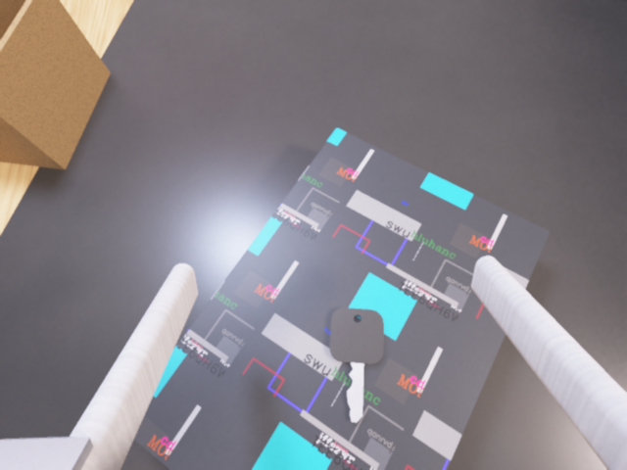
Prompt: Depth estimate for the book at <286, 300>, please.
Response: 7.8 in

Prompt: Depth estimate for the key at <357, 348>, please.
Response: 7.3 in

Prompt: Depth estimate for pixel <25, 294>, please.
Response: 9.5 in

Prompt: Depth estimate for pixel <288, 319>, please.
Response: 7.6 in

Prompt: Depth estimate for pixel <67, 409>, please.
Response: 8.4 in

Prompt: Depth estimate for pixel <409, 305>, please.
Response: 7.7 in

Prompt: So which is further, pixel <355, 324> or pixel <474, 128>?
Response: pixel <474, 128>

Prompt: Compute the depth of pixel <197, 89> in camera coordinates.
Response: 11.9 in

